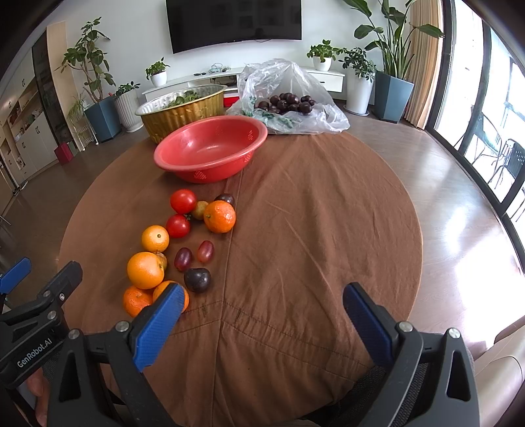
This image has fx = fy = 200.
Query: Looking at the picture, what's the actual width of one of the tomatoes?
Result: 1.3 in.
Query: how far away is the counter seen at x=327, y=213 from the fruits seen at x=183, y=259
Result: 7.5 in.
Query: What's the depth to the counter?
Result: 10.3 in.
